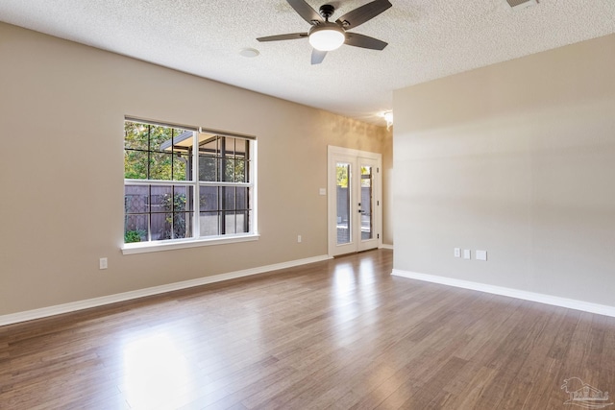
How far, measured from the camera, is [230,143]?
4.82m

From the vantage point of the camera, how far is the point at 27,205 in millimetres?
3143

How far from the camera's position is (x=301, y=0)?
7.46ft

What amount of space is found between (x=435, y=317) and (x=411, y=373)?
1.15 meters

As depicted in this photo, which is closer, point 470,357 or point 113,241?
point 470,357

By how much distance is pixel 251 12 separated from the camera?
9.29 feet

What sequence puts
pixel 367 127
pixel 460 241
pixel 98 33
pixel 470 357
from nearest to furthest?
pixel 470 357
pixel 98 33
pixel 460 241
pixel 367 127

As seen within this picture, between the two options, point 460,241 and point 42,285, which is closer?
point 42,285

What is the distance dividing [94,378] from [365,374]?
179 cm

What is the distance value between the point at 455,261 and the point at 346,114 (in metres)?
3.49

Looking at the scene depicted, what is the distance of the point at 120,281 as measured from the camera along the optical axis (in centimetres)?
369

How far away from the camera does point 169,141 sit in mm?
4172

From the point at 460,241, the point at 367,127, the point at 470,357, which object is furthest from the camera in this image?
the point at 367,127

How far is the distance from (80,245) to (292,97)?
3.61 meters

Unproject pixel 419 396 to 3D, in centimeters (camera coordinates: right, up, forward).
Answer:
(67, -114, 191)

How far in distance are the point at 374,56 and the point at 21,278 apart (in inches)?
171

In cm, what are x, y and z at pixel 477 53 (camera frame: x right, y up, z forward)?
(192, 172, 363)

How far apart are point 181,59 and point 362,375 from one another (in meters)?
3.80

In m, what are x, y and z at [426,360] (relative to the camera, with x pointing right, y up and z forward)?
(0.86, -1.13, 2.32)

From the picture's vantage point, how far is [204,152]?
4.52 metres

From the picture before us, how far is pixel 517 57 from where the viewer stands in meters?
3.73

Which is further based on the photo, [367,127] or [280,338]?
[367,127]

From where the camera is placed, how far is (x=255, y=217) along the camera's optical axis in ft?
16.5
